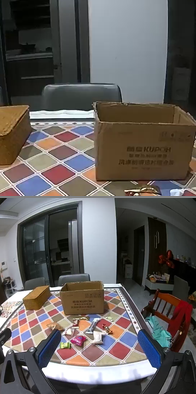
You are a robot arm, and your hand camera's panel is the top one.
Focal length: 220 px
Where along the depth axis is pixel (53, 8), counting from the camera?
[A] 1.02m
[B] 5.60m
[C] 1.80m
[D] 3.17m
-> [C]
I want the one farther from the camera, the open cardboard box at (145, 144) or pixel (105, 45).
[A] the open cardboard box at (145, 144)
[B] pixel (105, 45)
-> [B]
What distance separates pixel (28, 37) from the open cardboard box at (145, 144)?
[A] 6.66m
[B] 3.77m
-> [B]
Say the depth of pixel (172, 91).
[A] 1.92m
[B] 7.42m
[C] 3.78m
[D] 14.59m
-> [C]
